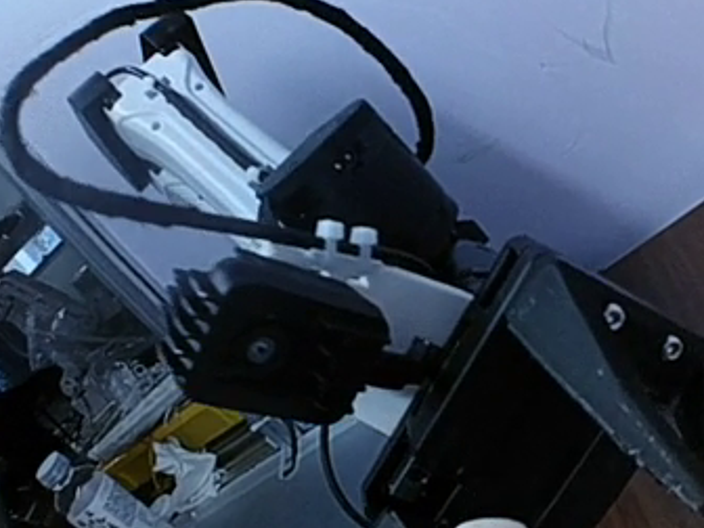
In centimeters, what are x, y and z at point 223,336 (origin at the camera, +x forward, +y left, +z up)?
(16.2, 3.0, -1.6)

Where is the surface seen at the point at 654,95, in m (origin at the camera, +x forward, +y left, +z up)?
(0.609, -0.280, 0.159)

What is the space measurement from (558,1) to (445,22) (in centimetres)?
10.3

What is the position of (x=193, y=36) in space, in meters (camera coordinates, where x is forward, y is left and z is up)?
(0.429, 0.103, 0.141)

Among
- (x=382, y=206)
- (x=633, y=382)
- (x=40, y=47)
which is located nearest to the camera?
(x=633, y=382)

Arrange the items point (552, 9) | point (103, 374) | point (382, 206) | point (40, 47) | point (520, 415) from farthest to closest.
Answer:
point (103, 374), point (40, 47), point (552, 9), point (382, 206), point (520, 415)

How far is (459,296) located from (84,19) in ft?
1.787

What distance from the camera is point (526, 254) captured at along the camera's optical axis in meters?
0.181

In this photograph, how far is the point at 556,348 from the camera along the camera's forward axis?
155mm

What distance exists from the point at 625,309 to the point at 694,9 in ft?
1.729

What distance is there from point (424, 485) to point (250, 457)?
0.661 m

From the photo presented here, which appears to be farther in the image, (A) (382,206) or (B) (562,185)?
(B) (562,185)

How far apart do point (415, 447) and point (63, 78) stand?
0.570 m

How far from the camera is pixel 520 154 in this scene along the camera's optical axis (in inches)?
25.38

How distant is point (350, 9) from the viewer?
596 mm

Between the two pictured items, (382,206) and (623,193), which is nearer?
(382,206)

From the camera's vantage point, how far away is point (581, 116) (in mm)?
624

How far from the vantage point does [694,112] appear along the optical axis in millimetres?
612

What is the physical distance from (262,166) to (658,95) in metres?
0.418

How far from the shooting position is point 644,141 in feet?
2.064

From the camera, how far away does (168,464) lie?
2.893 ft

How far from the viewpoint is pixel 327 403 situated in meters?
0.180

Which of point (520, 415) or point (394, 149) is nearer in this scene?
point (520, 415)
